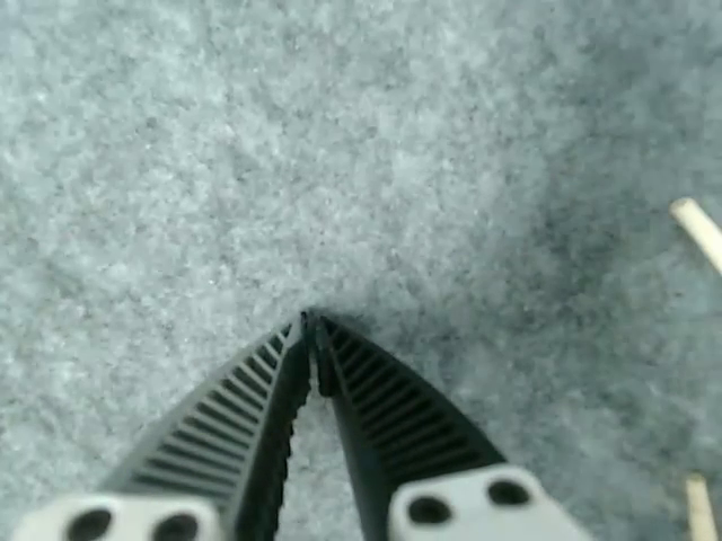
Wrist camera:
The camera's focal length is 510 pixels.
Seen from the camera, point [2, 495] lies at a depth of 149 millimeters.
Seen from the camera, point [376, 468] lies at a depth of 94 millimeters.
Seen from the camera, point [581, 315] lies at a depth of 137 millimeters.
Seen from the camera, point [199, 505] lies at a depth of 81 millimeters.
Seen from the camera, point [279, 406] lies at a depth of 112 millimeters.
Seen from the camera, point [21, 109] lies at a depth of 125 millimeters.
